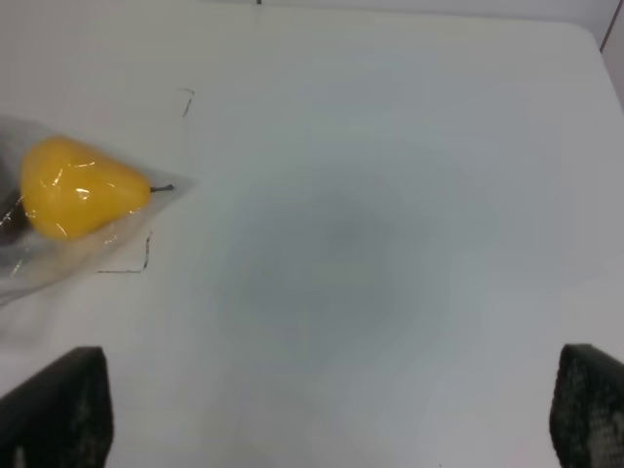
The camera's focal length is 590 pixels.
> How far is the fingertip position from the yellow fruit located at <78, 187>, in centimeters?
37.3
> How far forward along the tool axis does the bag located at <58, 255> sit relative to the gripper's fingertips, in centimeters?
32.8
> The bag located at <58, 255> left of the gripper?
Yes.
